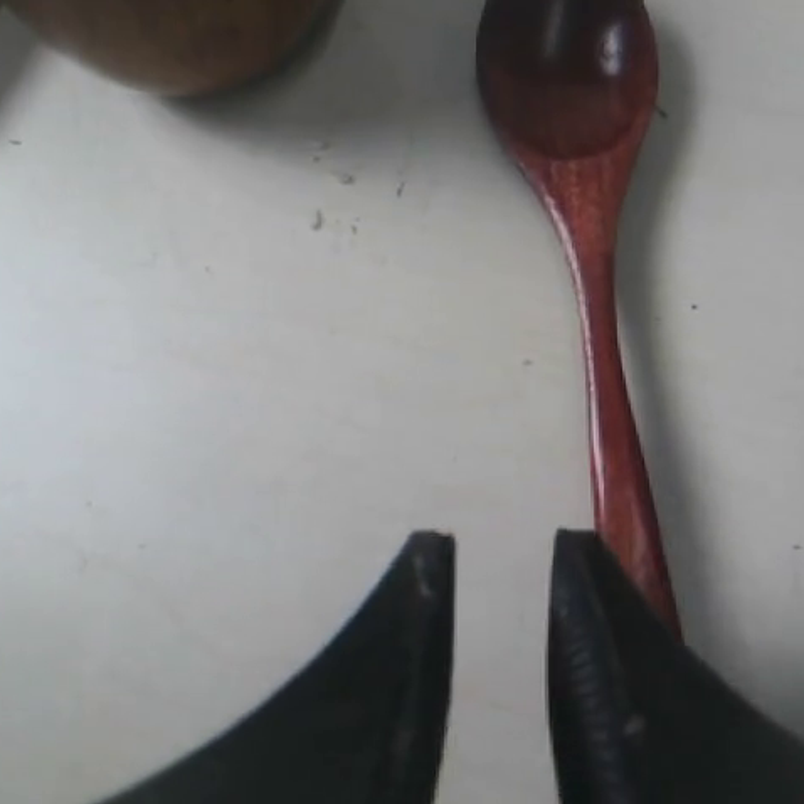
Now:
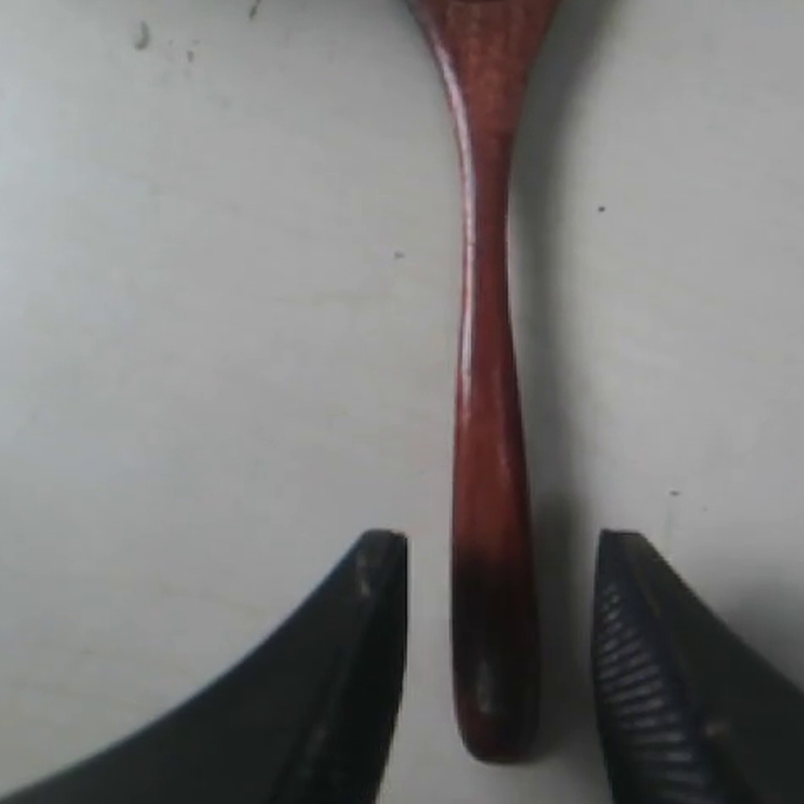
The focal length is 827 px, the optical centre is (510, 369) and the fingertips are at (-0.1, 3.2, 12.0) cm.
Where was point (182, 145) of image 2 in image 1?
[349, 296]
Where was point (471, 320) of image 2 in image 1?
[596, 404]
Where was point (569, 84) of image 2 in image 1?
[653, 213]
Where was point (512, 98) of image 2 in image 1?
[608, 227]
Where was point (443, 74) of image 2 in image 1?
[551, 216]
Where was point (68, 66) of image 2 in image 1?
[260, 247]
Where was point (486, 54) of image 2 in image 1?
[585, 196]
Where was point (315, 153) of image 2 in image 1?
[454, 291]
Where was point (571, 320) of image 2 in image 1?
[681, 402]
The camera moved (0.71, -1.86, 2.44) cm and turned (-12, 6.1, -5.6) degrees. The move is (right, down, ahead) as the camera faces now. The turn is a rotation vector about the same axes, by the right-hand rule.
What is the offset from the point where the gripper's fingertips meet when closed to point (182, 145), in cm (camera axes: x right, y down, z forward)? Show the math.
Same point in image 1: (349, 296)
Lens distortion: small
Without the rotation = (349, 296) rotated by (12, -6.1, 5.6) degrees = (263, 90)
Parallax in x = 263 − 182 = 81 px
Pixels from centre = 263 − 510 = -247 px
Depth = (focal length × move right − pixels from centre × move ahead) / parallax = (827 × 0.71 − (-247) × 2.44) / 81 = (587.17 − (-602.68)) / 81 = 1189.85 / 81 = 14.7 cm
Right of the camera = (x − centre x) × depth / focal length = (182 − 510) × 14.7 / 827 = -5.8 cm
Down from the camera = (y − centre y) × depth / focal length = (145 − 369) × 14.7 / 827 = -4.0 cm
From the fingertips = (right, down, depth) − fingertips = (-5.8, -4.0, 14.7) − (-0.1, 3.2, 12.0) = (-5.7, -7.2, 2.7) cm
Is that point where the fingertips would close? no
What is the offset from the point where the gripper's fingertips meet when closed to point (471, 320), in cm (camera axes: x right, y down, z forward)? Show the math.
Same point in image 1: (596, 404)
Lens distortion: small
Without the rotation = (596, 404) rotated by (12, -6.1, 5.6) degrees = (513, 234)
Parallax in y = 234 − 320 = -86 px
Pixels from centre = 234 − 369 = -135 px
Depth = (focal length × move down − pixels from centre × move ahead) / parallax = (827 × (-1.86) − (-135) × 2.44) / (-86) = (-1538.22 − (-329.4)) / (-86) = -1208.82 / (-86) = 14.1 cm
Right of the camera = (x − centre x) × depth / focal length = (471 − 510) × 14.1 / 827 = -0.7 cm
Down from the camera = (y − centre y) × depth / focal length = (320 − 369) × 14.1 / 827 = -0.8 cm
From the fingertips = (right, down, depth) − fingertips = (-0.7, -0.8, 14.1) − (-0.1, 3.2, 12.0) = (-0.6, -4.0, 2.1) cm
Is that point where the fingertips would close? no
